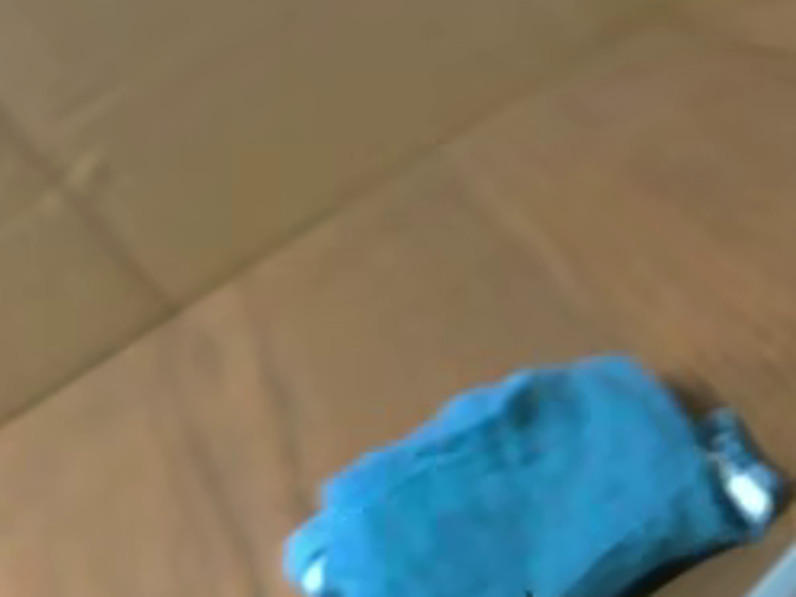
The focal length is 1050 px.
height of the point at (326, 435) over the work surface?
Roughly 0.0 cm
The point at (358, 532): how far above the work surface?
Roughly 7.1 cm
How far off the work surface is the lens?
Roughly 35.7 cm
